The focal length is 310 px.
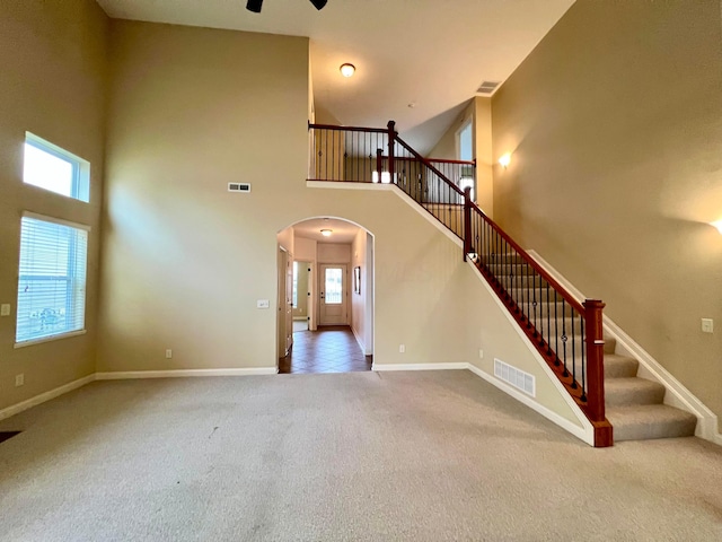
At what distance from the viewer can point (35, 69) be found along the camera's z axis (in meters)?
3.47

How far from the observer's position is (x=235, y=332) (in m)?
4.68

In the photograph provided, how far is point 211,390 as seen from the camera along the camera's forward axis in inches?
158

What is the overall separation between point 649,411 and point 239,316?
498cm

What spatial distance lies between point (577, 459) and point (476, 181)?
538cm

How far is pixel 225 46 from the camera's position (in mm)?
4887

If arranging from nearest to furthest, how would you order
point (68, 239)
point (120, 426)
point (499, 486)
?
point (499, 486) → point (120, 426) → point (68, 239)

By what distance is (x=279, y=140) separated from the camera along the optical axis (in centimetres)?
489

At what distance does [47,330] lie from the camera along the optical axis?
12.2ft

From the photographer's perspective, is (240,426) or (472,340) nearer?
(240,426)

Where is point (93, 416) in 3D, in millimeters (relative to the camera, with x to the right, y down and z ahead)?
(-2820, 1526, 3217)

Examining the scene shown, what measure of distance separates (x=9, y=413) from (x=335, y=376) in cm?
358

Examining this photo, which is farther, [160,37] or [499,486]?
[160,37]

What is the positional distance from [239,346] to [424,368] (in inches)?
116

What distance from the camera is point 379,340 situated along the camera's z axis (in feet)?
16.1

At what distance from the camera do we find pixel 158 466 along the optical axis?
233 cm

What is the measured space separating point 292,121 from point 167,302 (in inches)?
134

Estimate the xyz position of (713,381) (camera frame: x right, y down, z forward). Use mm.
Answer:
(3168, 988, 2746)

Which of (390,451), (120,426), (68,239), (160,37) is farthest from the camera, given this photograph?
(160,37)

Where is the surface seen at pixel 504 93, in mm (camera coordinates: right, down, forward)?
(2868, -3543, 6094)

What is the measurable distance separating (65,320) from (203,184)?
8.35 feet

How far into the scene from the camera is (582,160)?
4227 mm
